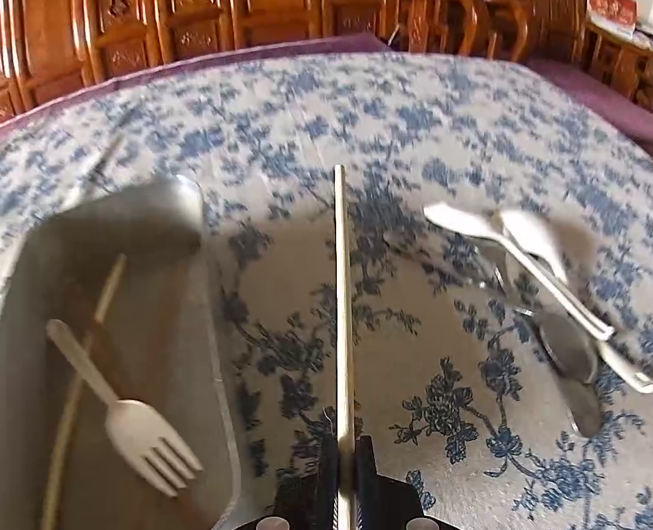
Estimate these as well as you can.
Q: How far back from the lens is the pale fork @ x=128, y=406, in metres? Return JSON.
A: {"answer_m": 0.159}
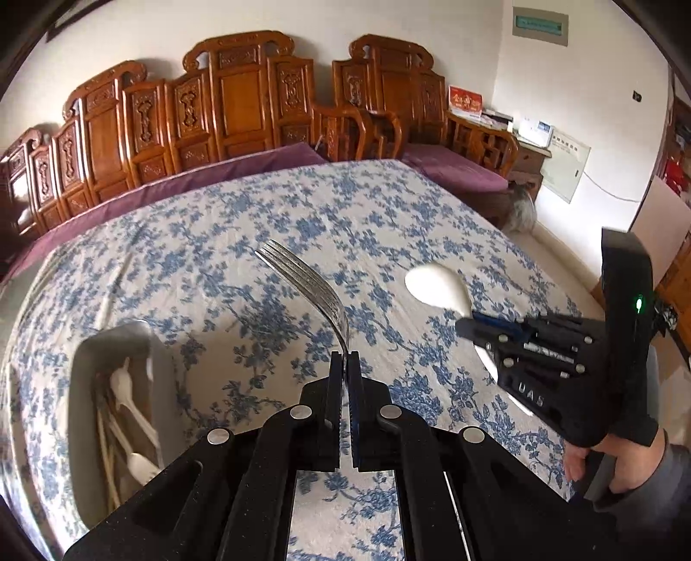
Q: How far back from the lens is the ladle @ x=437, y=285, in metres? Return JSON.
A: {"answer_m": 0.217}
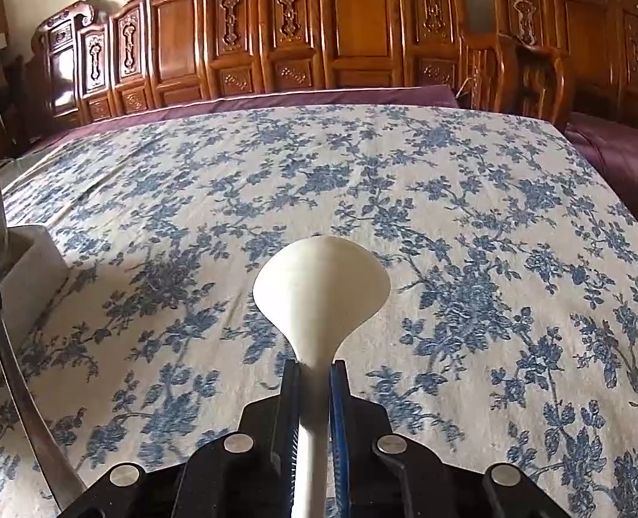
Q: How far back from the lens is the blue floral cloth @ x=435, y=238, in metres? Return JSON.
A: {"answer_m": 0.291}
